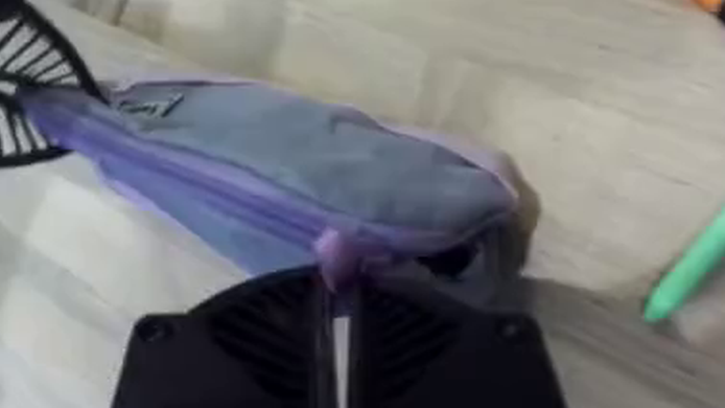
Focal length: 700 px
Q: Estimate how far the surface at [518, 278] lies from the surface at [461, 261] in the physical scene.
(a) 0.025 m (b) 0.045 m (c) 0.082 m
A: b
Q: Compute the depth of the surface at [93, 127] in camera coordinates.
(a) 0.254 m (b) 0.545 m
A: a
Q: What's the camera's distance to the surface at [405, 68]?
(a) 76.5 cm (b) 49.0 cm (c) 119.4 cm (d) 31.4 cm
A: d
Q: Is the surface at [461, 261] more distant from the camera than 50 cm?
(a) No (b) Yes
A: a
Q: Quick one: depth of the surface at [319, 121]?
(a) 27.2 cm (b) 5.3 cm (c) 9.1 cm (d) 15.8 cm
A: a
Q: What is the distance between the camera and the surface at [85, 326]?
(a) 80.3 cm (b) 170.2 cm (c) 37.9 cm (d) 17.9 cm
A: c
